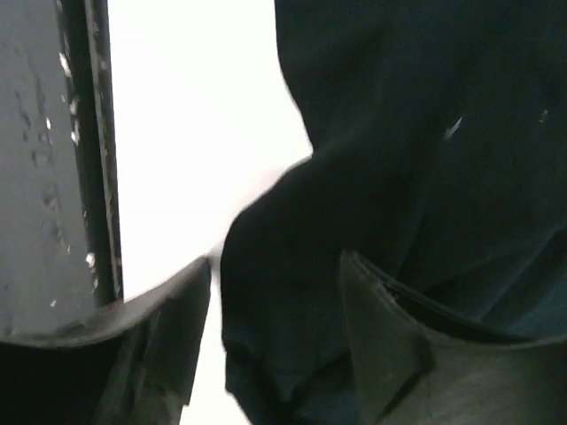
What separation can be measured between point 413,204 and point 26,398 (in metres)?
0.121

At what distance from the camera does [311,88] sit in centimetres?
11.7

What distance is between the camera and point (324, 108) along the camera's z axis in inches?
4.75

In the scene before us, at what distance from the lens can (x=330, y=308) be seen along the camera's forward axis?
151 mm

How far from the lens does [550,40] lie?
106 mm

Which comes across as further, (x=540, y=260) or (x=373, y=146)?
(x=540, y=260)

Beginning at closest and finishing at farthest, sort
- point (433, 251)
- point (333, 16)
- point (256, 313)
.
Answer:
point (333, 16) → point (433, 251) → point (256, 313)

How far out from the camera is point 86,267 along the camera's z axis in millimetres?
151

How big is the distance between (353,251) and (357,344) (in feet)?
0.133

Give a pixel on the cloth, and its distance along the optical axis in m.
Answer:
(398, 132), 0.119 m

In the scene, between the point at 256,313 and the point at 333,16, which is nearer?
the point at 333,16

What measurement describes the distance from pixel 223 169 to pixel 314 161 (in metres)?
0.035

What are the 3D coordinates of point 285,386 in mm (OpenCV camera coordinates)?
(1, 85, 171)

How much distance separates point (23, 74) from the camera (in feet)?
0.374

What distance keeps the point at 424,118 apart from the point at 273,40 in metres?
0.057

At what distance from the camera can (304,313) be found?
0.153m

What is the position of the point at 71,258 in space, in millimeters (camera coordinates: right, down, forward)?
(-92, 19, 149)

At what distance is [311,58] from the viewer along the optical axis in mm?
111
